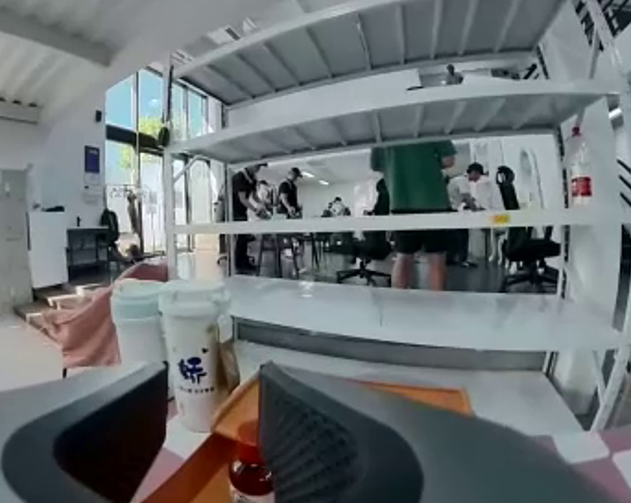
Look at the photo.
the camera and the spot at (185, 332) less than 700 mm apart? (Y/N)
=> Y
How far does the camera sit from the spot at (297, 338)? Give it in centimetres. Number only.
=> 166.8
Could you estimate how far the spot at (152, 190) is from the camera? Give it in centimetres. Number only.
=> 461.8
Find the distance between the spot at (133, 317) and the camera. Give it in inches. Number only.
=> 12.2
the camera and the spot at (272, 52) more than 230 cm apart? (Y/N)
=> N
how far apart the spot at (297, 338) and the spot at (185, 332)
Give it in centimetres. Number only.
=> 145.3
